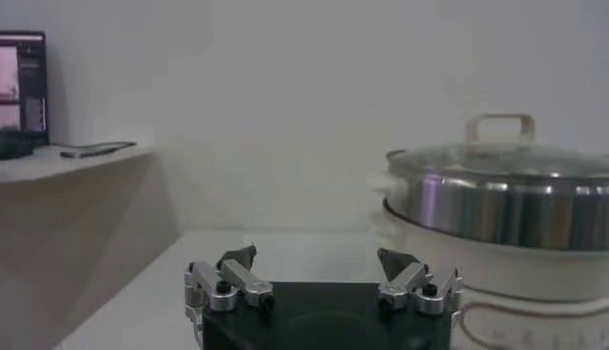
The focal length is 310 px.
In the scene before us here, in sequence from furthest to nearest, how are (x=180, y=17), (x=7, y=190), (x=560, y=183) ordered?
(x=7, y=190)
(x=180, y=17)
(x=560, y=183)

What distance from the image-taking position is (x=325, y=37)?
2.255ft

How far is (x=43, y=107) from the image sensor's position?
0.690 meters

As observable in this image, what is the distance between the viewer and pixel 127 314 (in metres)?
0.448

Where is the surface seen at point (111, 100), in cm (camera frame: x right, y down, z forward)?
(-45.0, -17.6, 71.9)

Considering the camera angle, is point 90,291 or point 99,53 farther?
point 90,291

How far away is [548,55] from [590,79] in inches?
4.14

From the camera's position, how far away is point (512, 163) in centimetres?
34.5

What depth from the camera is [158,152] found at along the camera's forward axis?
0.738 meters

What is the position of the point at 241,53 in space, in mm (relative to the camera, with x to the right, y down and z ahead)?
(-145, -273, 696)

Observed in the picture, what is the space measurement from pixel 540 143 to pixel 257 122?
25.34 inches

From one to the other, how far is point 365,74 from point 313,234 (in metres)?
0.381

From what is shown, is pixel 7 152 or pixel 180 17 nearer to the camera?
pixel 7 152

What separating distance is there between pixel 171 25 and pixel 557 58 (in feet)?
2.770

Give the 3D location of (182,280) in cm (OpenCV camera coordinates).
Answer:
(-21.4, 17.9, 54.0)

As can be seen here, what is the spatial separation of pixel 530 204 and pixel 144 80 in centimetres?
75.7

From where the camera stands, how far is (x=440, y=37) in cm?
68.3

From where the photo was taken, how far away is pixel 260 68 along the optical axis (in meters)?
0.701

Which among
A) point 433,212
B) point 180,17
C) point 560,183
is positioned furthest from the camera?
point 180,17

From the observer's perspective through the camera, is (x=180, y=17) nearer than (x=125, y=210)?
Yes

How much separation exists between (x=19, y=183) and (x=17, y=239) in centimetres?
15.1

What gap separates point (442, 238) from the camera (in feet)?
1.102

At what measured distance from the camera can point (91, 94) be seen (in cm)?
71.8
